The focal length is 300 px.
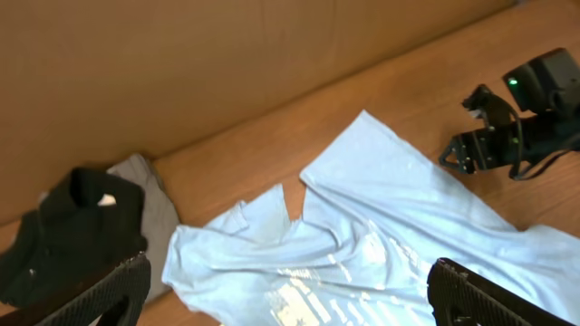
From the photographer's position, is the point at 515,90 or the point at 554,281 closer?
the point at 515,90

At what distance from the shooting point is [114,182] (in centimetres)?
53.1

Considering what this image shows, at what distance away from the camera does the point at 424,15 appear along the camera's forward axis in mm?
644

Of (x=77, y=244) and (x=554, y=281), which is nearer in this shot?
(x=77, y=244)

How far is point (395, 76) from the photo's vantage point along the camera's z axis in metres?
0.70

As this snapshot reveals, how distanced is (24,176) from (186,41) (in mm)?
388

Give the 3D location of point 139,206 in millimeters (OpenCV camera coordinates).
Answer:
(-272, 77, 525)

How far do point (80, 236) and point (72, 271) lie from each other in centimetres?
5.1

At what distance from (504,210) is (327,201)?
1.081 ft

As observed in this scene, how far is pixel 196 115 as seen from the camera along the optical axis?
23.07 inches

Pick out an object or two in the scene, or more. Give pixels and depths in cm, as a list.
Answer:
- black garment (63, 236): 45.2 cm

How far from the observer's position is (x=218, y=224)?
22.74 inches

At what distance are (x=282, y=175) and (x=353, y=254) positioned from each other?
0.21m

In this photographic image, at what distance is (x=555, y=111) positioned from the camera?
36.0 cm

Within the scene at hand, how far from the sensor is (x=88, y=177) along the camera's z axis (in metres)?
0.52

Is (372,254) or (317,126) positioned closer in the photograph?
(372,254)

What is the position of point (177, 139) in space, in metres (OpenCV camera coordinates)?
(-0.243, -0.051, 0.627)

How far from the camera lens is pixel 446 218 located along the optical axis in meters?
0.55
